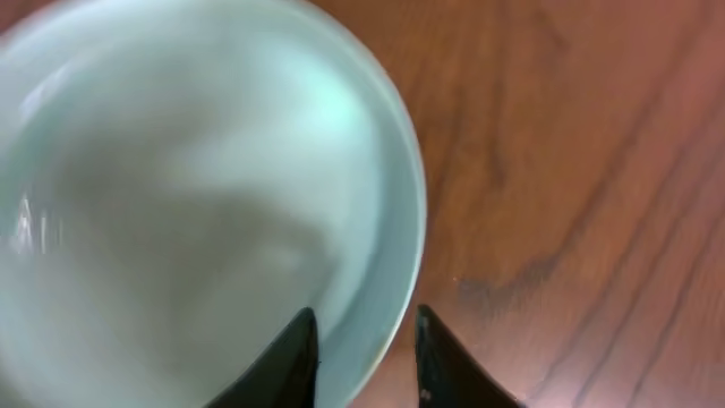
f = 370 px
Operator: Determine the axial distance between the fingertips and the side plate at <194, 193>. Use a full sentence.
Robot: For the fingertips to be even with the side plate at <194, 193>, the arm must advance 6.5 cm.
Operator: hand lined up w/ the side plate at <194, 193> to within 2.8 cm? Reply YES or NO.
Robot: NO
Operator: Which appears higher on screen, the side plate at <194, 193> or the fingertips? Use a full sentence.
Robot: In the image, the side plate at <194, 193> appears higher than the fingertips.
